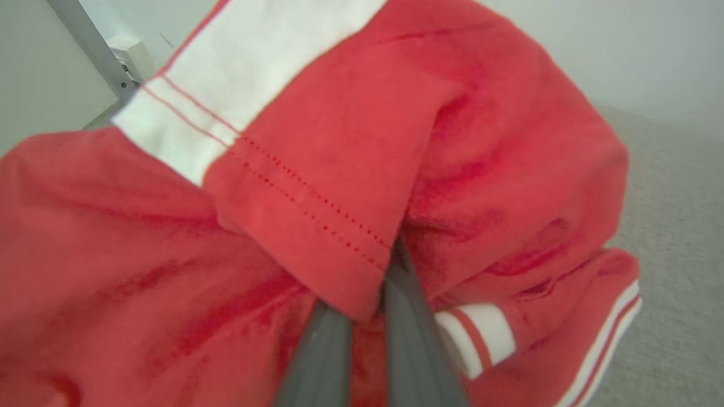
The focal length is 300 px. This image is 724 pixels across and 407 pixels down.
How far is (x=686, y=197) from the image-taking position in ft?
0.545

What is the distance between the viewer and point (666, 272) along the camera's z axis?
13.4cm

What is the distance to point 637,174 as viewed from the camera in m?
0.176

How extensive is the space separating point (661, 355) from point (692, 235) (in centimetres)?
8.3

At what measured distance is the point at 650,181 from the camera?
17.3cm

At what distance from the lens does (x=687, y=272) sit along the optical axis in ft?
0.440

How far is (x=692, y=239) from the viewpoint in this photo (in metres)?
0.146

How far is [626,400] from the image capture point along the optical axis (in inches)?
3.99

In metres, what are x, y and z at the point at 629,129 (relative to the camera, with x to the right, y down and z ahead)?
(0.198, -0.055, 0.209)

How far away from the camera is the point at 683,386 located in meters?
0.104

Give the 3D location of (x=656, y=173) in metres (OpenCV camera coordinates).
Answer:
(0.189, -0.020, 0.178)

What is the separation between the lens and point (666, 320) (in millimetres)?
119

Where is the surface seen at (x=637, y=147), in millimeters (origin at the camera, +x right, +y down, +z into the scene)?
(190, -39, 194)
